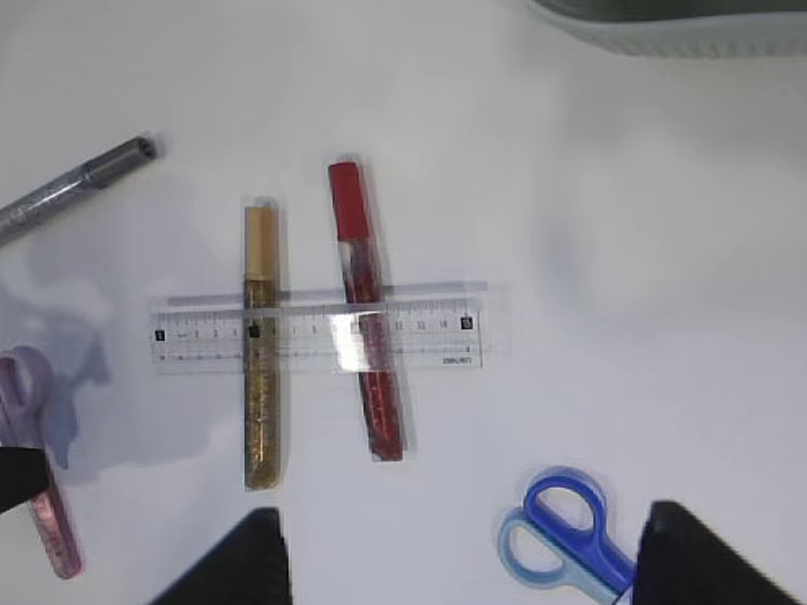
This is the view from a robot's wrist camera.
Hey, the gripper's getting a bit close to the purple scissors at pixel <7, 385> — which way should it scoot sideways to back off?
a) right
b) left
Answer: a)
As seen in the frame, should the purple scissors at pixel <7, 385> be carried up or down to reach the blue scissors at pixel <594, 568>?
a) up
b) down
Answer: b)
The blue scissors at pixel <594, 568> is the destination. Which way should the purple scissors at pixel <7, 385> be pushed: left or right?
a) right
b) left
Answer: a)
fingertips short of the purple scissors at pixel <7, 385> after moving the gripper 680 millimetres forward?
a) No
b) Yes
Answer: a)
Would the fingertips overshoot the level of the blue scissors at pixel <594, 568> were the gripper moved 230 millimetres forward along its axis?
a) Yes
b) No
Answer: a)
